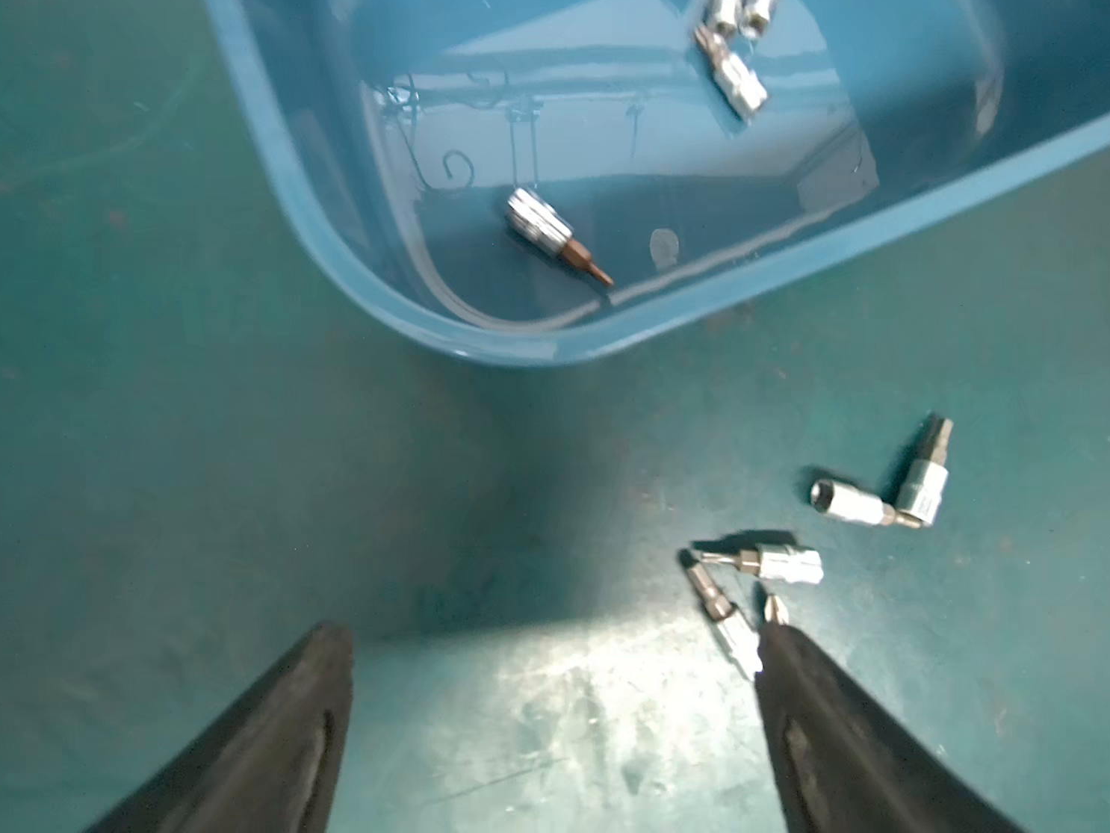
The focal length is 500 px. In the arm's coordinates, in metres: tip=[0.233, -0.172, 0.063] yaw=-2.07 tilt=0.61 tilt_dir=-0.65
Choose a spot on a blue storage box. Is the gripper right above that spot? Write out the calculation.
Blue storage box: at (447, 72)
Going straight down, the gripper lands at: (538, 582)
Error right in the picture ~ -0.030 m
Error up in the picture ~ 0.149 m
Picture right, in the arm's axes = (cos(yaw), sin(yaw)) = (cos(-2.07), sin(-2.07)) = (-0.479, -0.878)
Picture up, in the arm's axes = (-sin(yaw), cos(yaw)) = (0.878, -0.479)
Move = error right * picture right + error up * picture up = -0.030 * (-0.479, -0.878) + 0.149 * (0.878, -0.479) = (0.145, -0.045) m
New position = tip + move = (0.233, -0.172) + (0.145, -0.045) = (0.378, -0.217) m
Length of the move = sqrt(0.145**2 + (-0.045)**2) = 0.152 m
Lined up (within 0.02 m)? 0.152 >= 0.02, so no
